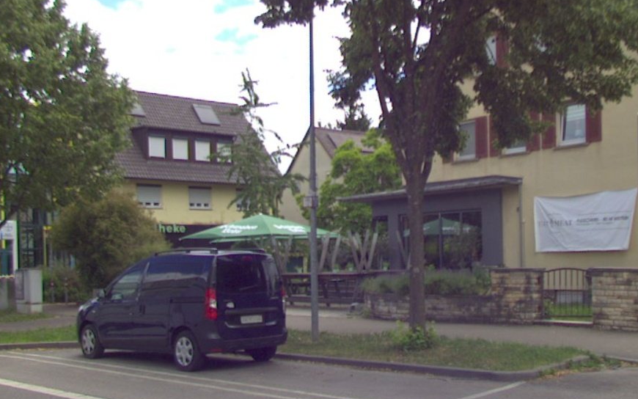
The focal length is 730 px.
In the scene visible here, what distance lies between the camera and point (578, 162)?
2174 centimetres

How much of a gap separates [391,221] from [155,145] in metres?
19.6

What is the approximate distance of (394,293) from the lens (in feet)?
56.8

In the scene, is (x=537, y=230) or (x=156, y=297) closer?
(x=156, y=297)

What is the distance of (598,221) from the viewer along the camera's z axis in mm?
21051

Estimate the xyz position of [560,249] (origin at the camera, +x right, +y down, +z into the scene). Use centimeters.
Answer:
(732, 145, 2197)

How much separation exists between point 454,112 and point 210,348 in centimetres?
649

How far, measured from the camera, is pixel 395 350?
37.5 ft

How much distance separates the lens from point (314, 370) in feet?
35.4

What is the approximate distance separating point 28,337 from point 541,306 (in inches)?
441

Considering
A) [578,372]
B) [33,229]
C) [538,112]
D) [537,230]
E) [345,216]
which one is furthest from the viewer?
[33,229]

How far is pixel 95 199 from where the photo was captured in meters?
22.3

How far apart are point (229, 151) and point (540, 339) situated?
27180mm

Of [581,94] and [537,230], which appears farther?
[537,230]

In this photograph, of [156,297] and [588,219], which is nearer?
[156,297]

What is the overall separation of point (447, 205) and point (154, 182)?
20747 mm

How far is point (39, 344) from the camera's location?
1514cm

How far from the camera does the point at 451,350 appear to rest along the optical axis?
1152cm

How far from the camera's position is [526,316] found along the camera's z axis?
14.7 m

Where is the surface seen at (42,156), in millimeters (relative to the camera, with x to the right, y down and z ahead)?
(-7984, -1184, 21480)

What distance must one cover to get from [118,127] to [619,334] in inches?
611

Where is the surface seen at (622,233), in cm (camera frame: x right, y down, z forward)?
(859, 93, 2049)

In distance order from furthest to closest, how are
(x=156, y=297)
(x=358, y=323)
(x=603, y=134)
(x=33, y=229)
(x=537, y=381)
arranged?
1. (x=33, y=229)
2. (x=603, y=134)
3. (x=358, y=323)
4. (x=156, y=297)
5. (x=537, y=381)
